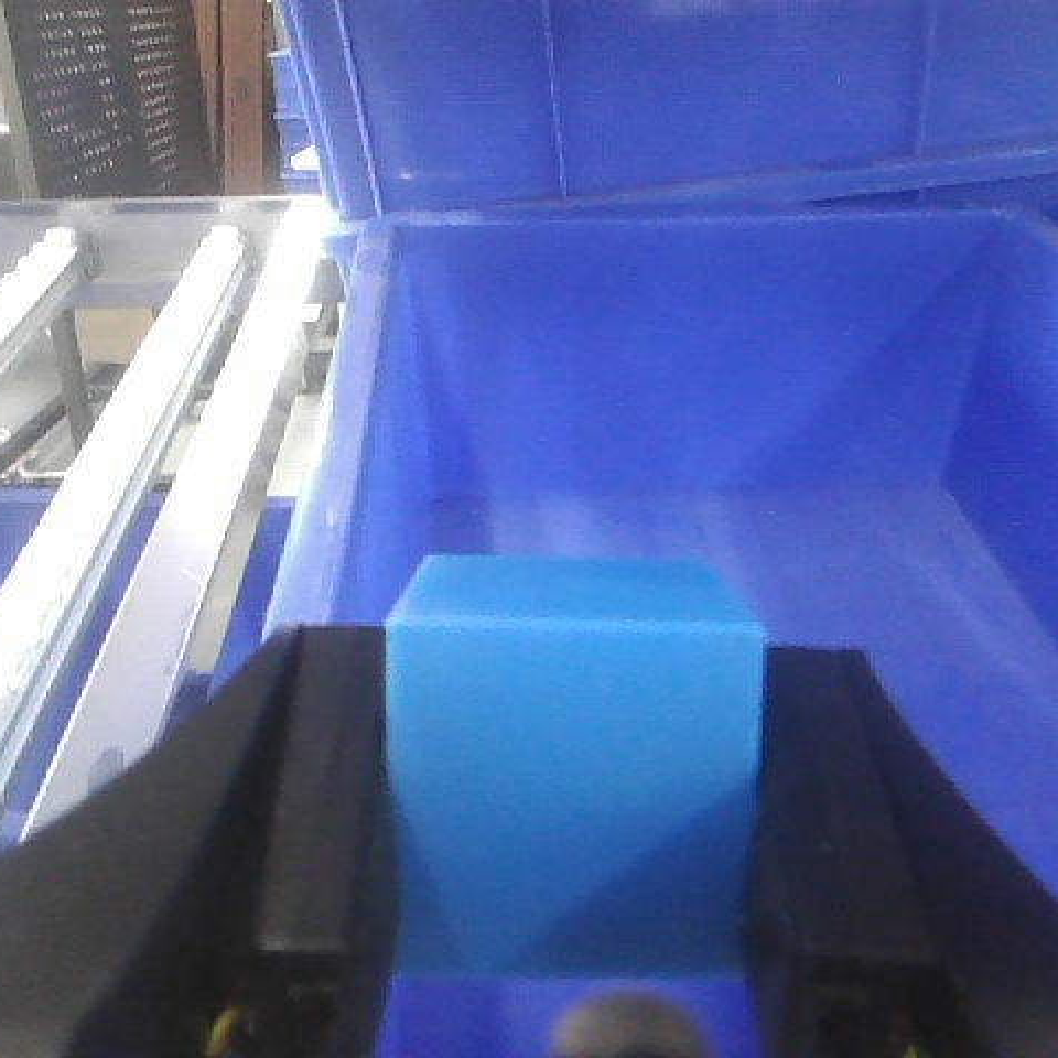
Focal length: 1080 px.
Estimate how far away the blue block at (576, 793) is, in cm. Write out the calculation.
True size ≈ 4.0 cm
Edge pixels: (576, 560), (576, 973)
Apparent size = 973 − 560 = 413 px
Distance from the camera = focal length × true size ÷ apparent size = 1080 × 4.0 ÷ 413 = 10.5 cm
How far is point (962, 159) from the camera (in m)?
0.587
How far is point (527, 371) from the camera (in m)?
0.601
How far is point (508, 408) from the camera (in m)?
0.612
